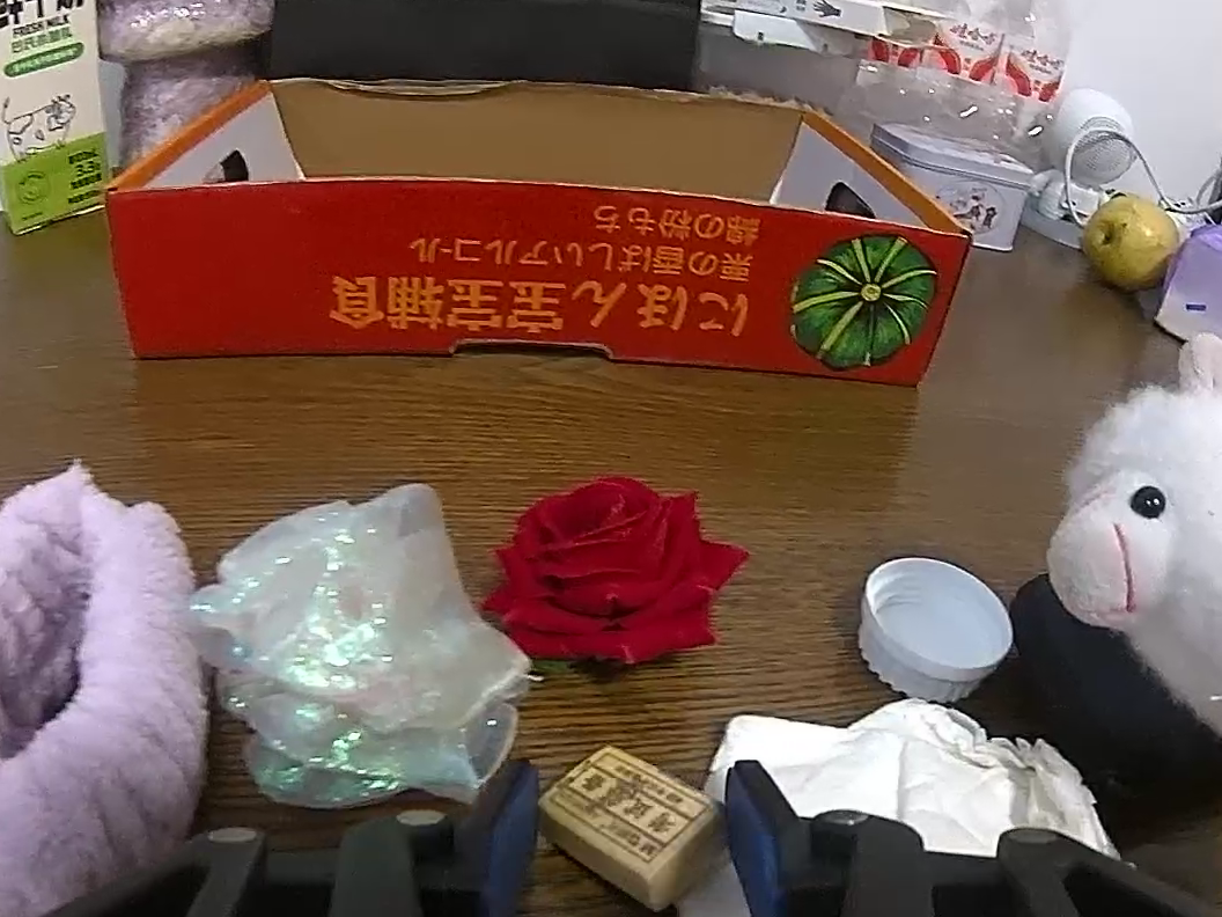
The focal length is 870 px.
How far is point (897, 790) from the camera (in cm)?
17.8
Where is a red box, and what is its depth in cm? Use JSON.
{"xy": [535, 288], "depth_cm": 29.9}
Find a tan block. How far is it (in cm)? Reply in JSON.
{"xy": [632, 826], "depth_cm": 14.7}
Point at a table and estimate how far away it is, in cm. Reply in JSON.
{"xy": [1044, 398], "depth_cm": 36.4}
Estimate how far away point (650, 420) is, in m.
0.298
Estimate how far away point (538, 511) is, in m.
0.200
